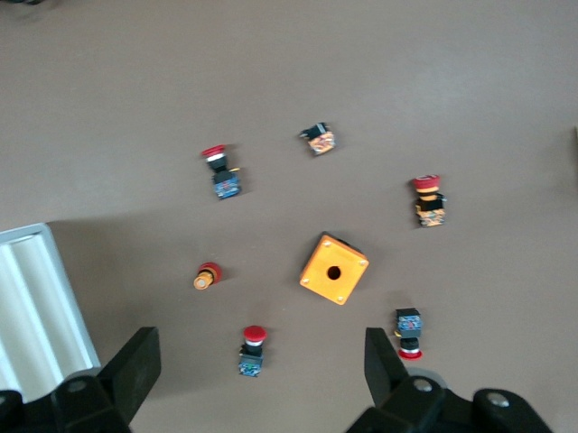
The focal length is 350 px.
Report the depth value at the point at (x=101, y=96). 21.3 inches
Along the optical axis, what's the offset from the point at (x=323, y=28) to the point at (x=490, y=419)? -16.4 inches
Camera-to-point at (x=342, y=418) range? 24.5 inches
